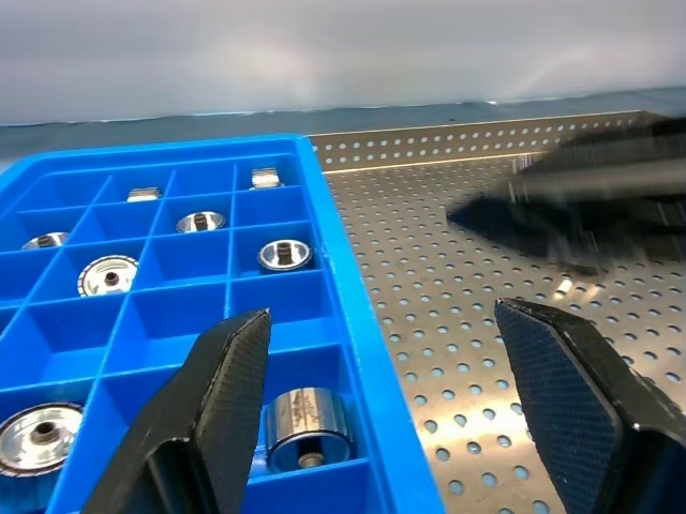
Is the surface at (157, 161) nearer to the camera than the surface at (63, 263), or the other way round?
=> The surface at (63, 263)
How far away from the viewer does the surface at (388, 209) sit? (in cm) A rough figure will do. Write numbers in words.
=> Thirty-eight centimetres
What's the distance to the surface at (500, 125) from the camera position? (in cm) A rough figure will do. Write numbers in words.
=> Forty-six centimetres
Tell me how far into the scene the surface at (127, 285) sits, measured from the camera. (in cm) A rough figure will do. Write numbers in words.
=> Twenty-three centimetres
What is the Euclidean distance between the surface at (173, 114) and the surface at (388, 209)? (in cm) A rough figure will do. Write numbers in words.
=> Thirty-seven centimetres
Report the depth value at the surface at (128, 324). (in cm) A rough figure will do. Write numbers in words.
=> Twenty centimetres
Is it more than 30 centimetres from the camera to the surface at (173, 114)?
=> Yes
